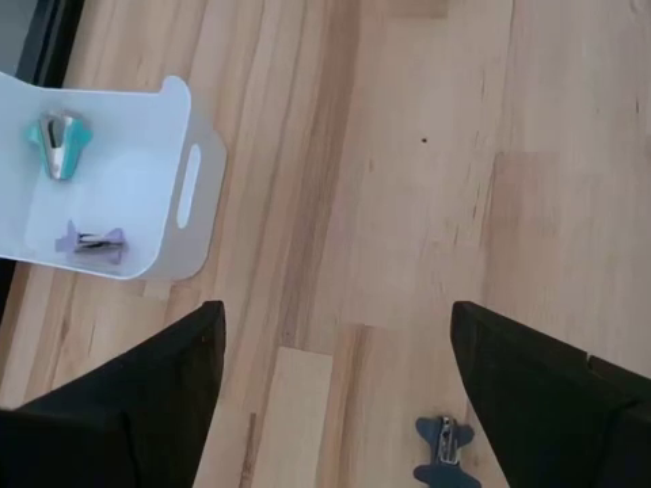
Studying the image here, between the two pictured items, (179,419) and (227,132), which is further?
(227,132)

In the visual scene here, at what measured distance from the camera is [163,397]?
0.220 ft

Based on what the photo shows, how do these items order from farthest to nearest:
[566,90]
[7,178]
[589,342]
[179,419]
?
[7,178]
[566,90]
[589,342]
[179,419]

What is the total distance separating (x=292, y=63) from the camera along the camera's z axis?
0.363 meters

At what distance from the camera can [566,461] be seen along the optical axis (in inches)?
2.74

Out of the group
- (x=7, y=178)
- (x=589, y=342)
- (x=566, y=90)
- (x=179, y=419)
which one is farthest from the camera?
(x=7, y=178)

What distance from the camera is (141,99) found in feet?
1.056

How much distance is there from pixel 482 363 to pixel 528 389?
15 millimetres

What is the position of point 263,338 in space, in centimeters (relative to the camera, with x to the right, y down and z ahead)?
(-4.6, 7.0, 32.6)

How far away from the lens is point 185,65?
1.251ft

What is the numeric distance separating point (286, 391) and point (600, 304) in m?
0.218

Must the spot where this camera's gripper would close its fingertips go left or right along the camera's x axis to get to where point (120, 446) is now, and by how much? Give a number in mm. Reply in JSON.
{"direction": "left", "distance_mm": 31}

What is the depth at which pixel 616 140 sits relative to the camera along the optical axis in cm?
30.9

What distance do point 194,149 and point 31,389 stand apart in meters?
0.248

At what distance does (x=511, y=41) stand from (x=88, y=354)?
411 mm

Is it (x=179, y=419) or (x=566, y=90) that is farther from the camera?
(x=566, y=90)

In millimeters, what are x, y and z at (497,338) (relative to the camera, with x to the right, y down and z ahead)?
(33, 18, 87)

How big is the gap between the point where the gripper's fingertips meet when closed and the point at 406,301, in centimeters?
21.1

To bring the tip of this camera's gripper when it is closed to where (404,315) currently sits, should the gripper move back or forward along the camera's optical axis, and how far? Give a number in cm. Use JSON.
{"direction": "forward", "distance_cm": 20.1}

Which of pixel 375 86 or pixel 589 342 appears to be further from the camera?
pixel 375 86

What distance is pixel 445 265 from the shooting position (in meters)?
0.313

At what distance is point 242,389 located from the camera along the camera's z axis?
1.054 ft

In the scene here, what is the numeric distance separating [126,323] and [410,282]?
226mm

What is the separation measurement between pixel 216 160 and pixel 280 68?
0.323 ft

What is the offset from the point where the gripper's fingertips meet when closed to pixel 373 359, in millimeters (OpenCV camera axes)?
(29, 61, 200)

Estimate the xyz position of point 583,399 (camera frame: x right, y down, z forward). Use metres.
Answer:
(0.038, 0.023, 0.066)

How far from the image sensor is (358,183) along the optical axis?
33.4cm
